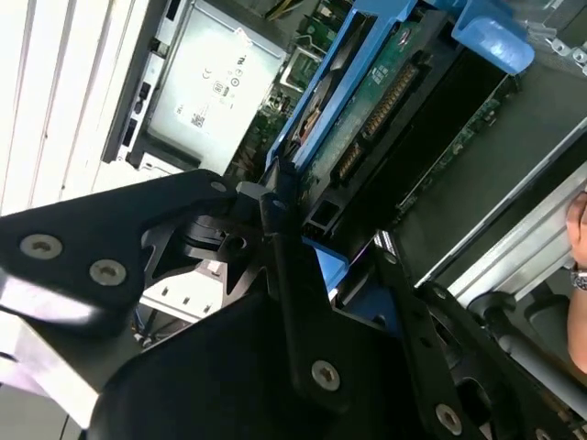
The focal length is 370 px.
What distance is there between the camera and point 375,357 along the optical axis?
0.08m

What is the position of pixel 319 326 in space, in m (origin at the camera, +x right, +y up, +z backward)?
(0.006, -0.022, -0.074)

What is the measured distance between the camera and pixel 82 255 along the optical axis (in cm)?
6.8

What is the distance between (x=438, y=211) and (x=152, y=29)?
0.35m

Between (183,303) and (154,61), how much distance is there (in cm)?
47.5

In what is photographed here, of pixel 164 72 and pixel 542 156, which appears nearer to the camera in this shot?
pixel 164 72

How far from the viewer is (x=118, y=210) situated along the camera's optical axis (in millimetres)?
83

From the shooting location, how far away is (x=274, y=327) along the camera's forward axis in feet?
0.24

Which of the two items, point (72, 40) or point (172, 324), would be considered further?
point (172, 324)

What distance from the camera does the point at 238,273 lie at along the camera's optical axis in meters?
0.11

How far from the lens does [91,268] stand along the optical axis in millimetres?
67

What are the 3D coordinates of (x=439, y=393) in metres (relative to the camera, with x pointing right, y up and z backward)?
(0.030, -0.035, -0.072)

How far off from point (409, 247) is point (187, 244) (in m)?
0.40

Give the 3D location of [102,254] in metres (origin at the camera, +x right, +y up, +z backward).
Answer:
(-0.037, -0.007, -0.070)

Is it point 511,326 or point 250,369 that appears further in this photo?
point 511,326

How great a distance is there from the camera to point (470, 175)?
0.41 meters

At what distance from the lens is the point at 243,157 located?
0.41m

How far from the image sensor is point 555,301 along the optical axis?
2.264 ft

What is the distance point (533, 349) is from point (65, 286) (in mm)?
679

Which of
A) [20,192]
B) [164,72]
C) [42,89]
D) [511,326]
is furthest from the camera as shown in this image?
[511,326]

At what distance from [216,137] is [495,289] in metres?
0.54

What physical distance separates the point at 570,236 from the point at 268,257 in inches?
23.88

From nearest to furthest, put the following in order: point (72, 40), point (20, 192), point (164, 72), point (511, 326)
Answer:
point (164, 72), point (72, 40), point (20, 192), point (511, 326)
